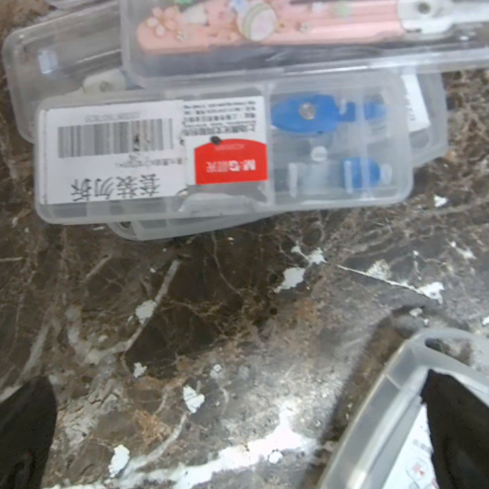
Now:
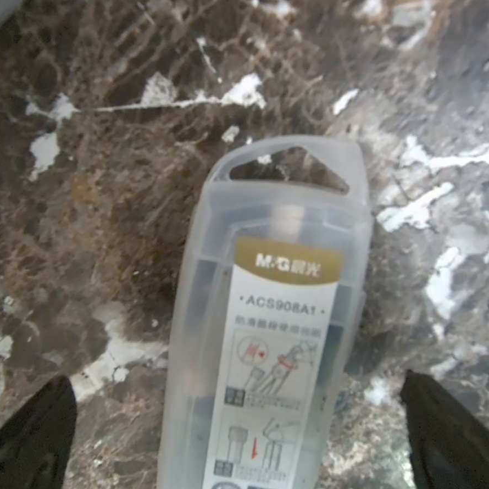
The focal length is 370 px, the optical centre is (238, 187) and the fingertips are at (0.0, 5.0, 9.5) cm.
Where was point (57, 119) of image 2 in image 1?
[310, 261]
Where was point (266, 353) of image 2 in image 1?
[425, 473]
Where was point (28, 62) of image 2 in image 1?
[306, 223]
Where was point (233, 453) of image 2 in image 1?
out of view
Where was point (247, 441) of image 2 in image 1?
out of view
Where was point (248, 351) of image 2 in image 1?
[413, 468]
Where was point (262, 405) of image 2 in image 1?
out of view
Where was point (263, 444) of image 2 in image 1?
out of view
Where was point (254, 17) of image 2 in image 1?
[450, 252]
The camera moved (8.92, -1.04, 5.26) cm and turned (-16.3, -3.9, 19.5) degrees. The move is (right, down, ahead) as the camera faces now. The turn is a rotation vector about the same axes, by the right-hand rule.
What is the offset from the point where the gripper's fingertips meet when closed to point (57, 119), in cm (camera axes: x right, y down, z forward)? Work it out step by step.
Same point in image 1: (310, 261)
Lens distortion: small
Without the rotation = (310, 261) rotated by (16.3, 3.9, -19.5) degrees = (339, 124)
Disparity in x = 339 - 57 = 282 px
Pixels from centre = 339 - 238 = 101 px
Depth = (focal length × move right - pixels from centre × move ahead) / disparity = (370 × 8.92 - 101 × 5.26) / 282 = (3300.4 - 531.26) / 282 = 2769.14 / 282 = 9.8 cm
Right of the camera = (x - centre x) × depth / focal length = (57 - 238) × 9.8 / 370 = -4.8 cm
Down from the camera = (y - centre y) × depth / focal length = (119 - 187) × 9.8 / 370 = -1.8 cm
From the fingertips = (right, down, depth) - fingertips = (-4.8, -1.8, 9.8) - (0.0, 5.0, 9.5) = (-4.8, -6.8, 0.3) cm
Between the fingers? no
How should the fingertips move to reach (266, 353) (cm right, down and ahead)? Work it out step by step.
Same point in image 1: (425, 473)
Lens distortion: small
Without the rotation = (425, 473) rotated by (16.3, 3.9, -19.5) degrees = (491, 271)
Disparity in x = 491 - 266 = 225 px
Pixels from centre = 491 - 238 = 253 px
Depth = (focal length × move right - pixels from centre × move ahead) / disparity = (370 × 8.92 - 253 × 5.26) / 225 = (3300.4 - 1330.78) / 225 = 1969.62 / 225 = 8.8 cm
Right of the camera ≈ 0.7 cm
Down from the camera ≈ 3.7 cm
From the fingertips = (right, down, depth) - fingertips = (0.7, 3.7, 8.8) - (0.0, 5.0, 9.5) = (0.7, -1.3, -0.7) cm
Between the fingers? maybe
